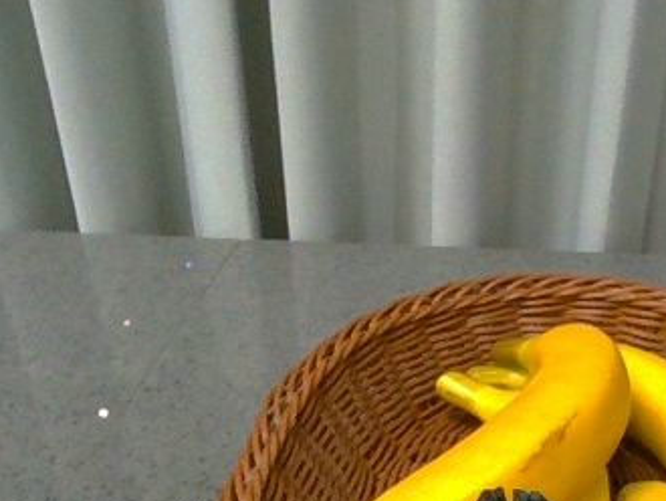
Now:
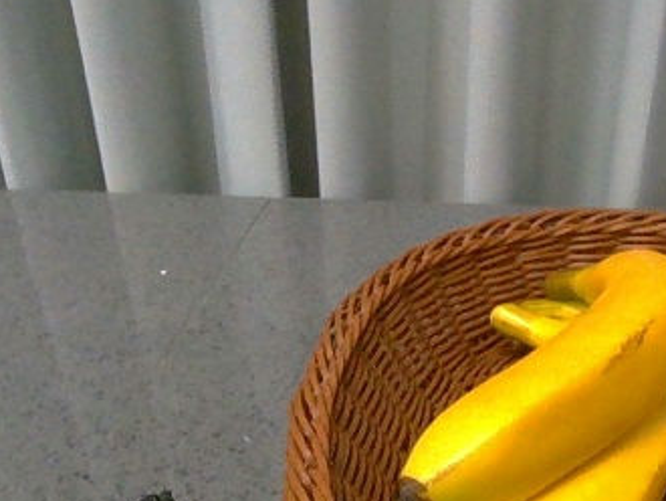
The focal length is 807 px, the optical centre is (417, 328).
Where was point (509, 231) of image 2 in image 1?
[459, 296]
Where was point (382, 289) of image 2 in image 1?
[325, 362]
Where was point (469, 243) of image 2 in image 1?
[417, 309]
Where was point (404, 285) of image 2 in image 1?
[349, 356]
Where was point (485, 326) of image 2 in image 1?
[433, 391]
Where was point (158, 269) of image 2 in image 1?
[121, 320]
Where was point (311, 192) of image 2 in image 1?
[281, 232]
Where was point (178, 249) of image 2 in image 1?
[143, 297]
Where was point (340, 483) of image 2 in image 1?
out of view
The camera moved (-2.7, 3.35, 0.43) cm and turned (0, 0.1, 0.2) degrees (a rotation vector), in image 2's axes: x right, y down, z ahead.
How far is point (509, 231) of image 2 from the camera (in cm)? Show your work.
Match in image 1: (459, 296)
Lens distortion: small
Corrected for the turn = (459, 296) rotated by (0, -0.1, -0.2) degrees = (457, 296)
Disparity in y = 296 - 231 = 65 px
Pixels from centre = 296 - 328 = -32 px
Depth = (focal length * move down - pixels from centre * move ahead) / disparity = (807 * 3.35 - (-32) * 0.43) / 65 = (2703.45 - (-13.76)) / 65 = 2717.21 / 65 = 41.8 cm
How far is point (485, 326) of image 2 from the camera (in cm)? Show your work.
Match in image 1: (433, 391)
Lens distortion: small
Corrected for the turn = (433, 391) rotated by (0, -0.1, -0.2) degrees = (432, 391)
Disparity in y = 391 - 326 = 65 px
Pixels from centre = 391 - 328 = 63 px
Depth = (focal length * move down - pixels from centre * move ahead) / disparity = (807 * 3.35 - 63 * 0.43) / 65 = (2703.45 - 27.09) / 65 = 2676.36 / 65 = 41.2 cm
